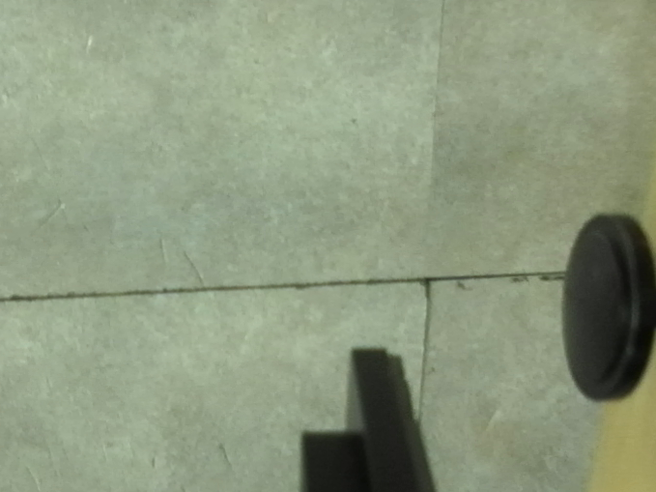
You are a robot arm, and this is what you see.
1. What depth does the camera see the spot at (64, 74) at, in centimetres?
26.5 centimeters
2. Now find how far the spot at (32, 478) is from the spot at (252, 472). (Unit: centimetres)
6.8 centimeters
3. Answer this for the image: the spot at (310, 491) closer to the camera than the spot at (558, 436)? True or false?
True
4. distance from camera to the spot at (252, 472), in centimetres?
31.6 centimeters
5. What's the z-distance of the spot at (618, 70) from the camera, in centimetres?
28.7 centimeters
